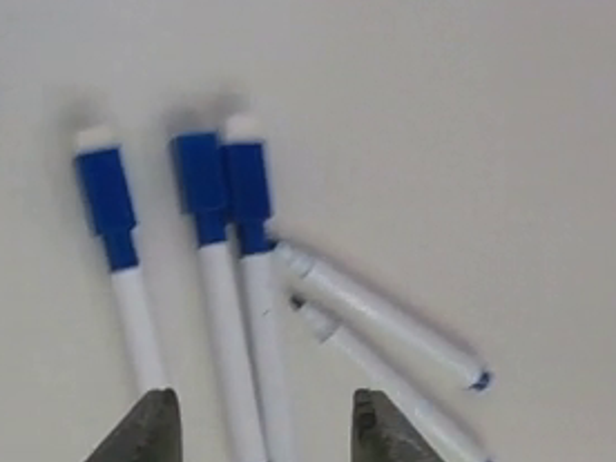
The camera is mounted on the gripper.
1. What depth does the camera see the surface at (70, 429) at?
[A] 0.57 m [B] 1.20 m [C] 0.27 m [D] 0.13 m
C
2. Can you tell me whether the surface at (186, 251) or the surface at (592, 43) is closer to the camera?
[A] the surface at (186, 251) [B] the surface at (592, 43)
A
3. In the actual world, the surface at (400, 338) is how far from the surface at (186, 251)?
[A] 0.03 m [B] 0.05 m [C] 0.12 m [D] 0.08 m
D
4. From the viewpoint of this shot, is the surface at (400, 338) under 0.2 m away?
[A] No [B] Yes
A
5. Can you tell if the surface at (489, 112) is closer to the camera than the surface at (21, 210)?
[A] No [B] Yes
A
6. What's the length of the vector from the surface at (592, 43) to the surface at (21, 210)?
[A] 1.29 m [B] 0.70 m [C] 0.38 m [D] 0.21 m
D
